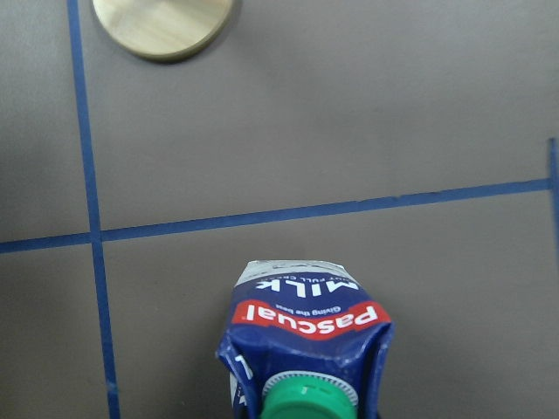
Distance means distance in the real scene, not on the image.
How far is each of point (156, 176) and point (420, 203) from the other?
232 mm

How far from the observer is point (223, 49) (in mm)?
360

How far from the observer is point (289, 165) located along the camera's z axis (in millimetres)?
356

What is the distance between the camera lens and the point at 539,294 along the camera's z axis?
34.5cm

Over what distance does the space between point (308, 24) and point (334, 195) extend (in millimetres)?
151

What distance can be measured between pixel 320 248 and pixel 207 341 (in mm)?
129

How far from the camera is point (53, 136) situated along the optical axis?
366mm

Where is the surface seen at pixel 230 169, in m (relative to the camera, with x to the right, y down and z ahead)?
(-0.044, -0.037, 0.358)

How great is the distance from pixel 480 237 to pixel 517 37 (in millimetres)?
175

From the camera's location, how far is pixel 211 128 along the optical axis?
359mm

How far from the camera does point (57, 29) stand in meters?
0.37

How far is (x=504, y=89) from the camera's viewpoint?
348mm

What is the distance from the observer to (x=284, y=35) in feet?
1.17

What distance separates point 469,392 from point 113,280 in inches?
12.74

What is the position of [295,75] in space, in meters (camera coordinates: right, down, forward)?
(0.014, -0.120, 0.356)

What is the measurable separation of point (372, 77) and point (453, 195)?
12.4 centimetres

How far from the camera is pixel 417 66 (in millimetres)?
352

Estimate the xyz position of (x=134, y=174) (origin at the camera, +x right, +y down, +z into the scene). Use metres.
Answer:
(-0.130, -0.034, 0.362)
